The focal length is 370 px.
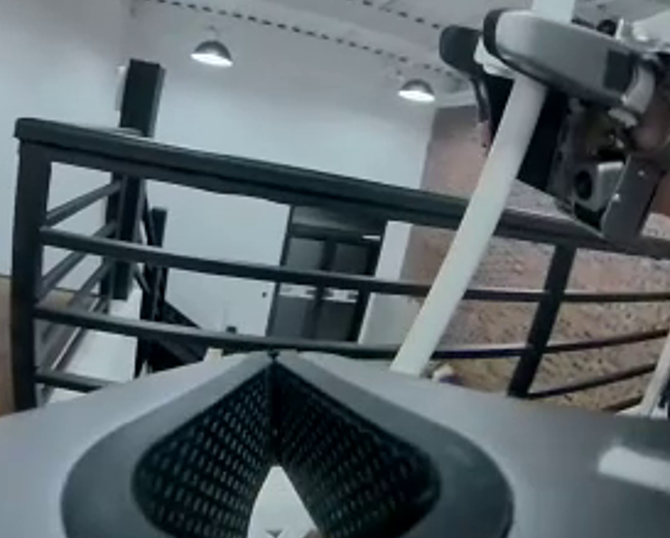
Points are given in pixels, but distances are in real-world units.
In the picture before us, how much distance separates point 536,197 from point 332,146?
3.29 m

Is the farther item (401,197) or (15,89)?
(15,89)

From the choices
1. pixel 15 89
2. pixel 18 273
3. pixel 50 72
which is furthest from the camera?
pixel 50 72

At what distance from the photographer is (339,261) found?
23.945ft

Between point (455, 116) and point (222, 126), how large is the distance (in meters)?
4.10

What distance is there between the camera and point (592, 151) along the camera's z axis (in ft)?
0.65

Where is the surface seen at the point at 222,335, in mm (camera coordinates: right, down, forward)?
(-251, 157, 830)

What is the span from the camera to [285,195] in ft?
2.48

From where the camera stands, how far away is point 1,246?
241.1 cm

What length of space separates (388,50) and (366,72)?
0.54 metres

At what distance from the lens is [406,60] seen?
5.96 metres

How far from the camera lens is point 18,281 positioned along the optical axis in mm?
634

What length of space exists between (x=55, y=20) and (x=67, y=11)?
277 mm

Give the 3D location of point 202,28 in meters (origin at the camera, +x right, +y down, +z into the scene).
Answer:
(-1.995, -3.707, 4.684)

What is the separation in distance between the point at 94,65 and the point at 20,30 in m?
1.86

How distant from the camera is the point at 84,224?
3.42 m

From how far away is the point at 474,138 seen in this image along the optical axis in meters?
5.75

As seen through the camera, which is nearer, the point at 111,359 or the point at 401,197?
the point at 401,197

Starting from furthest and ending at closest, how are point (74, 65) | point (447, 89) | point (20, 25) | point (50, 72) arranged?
1. point (447, 89)
2. point (74, 65)
3. point (50, 72)
4. point (20, 25)

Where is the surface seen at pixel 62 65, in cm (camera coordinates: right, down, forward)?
(-263.8, -189.4, 261.3)

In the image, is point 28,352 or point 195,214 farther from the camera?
point 195,214

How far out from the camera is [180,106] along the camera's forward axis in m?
5.01

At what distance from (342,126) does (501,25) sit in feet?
20.82
